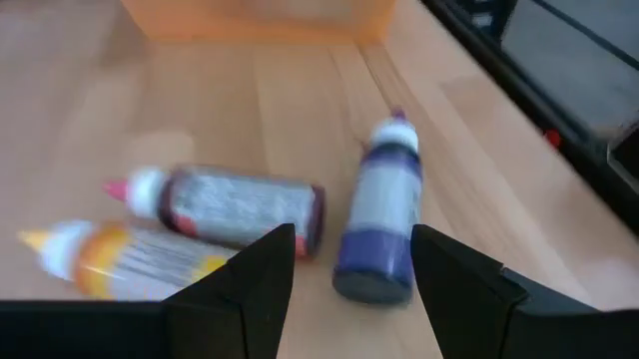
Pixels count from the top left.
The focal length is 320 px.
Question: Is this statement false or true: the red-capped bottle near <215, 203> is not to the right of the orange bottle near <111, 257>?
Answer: false

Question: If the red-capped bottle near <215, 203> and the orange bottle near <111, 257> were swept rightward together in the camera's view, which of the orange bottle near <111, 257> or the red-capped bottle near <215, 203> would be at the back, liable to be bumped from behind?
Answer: the orange bottle

